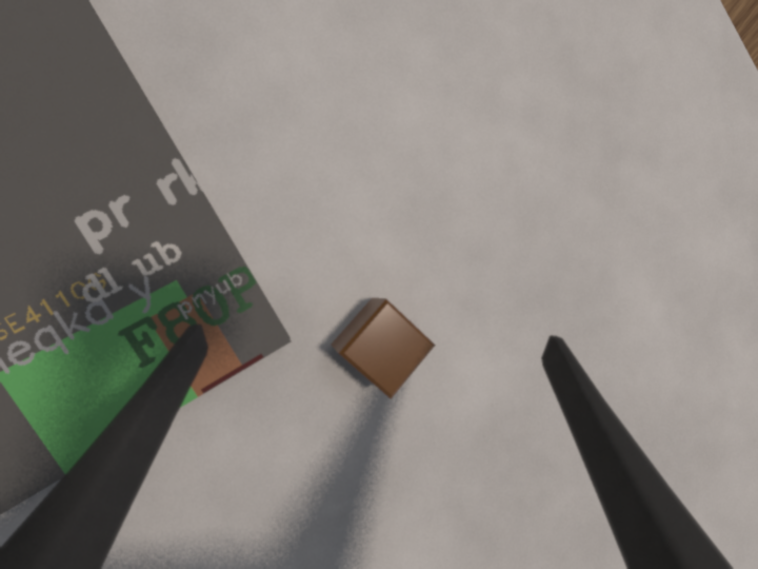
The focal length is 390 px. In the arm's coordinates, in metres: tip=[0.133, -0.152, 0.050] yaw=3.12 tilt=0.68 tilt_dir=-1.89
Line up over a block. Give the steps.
Block: pixel (383, 345)
Spot straight below the gripper: (341, 323)
Offset right in the picture ≈ 0.011 m
Offset up in the picture ≈ -0.006 m
Picture right, in the arm's axes = (cos(yaw), sin(yaw)) = (cos(3.12), sin(3.12)) = (-1.000, 0.022)
Picture up, in the arm's axes = (-sin(yaw), cos(yaw)) = (-0.022, -1.000)
Move = offset right × picture right + offset up × picture up = 0.011 × (-1.000, 0.022) + (-0.006) × (-0.022, -1.000) = (-0.011, 0.006) m
Target = tip + move = (0.133, -0.152) + (-0.011, 0.006) = (0.122, -0.146) m
Length of the move = √((-0.011)² + 0.006²) = 0.013 m
Lined up to begin with (within 0.02 m)? 0.013 < 0.02, so yes
